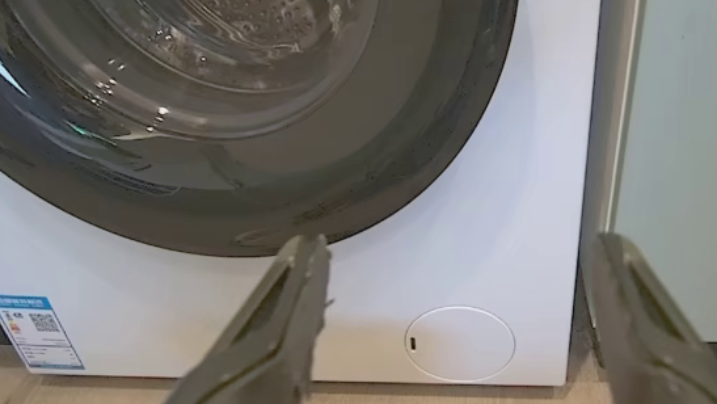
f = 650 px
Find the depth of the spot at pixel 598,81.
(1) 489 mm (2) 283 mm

1

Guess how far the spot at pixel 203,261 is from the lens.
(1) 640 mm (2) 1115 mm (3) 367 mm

1

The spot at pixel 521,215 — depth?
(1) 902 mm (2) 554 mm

2

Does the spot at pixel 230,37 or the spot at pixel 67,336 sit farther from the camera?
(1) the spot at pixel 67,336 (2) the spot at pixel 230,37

1

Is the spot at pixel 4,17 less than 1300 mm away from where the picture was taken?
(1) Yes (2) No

1

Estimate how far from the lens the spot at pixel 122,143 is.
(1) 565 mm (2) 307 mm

1

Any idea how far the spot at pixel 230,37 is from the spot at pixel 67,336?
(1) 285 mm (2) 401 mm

2

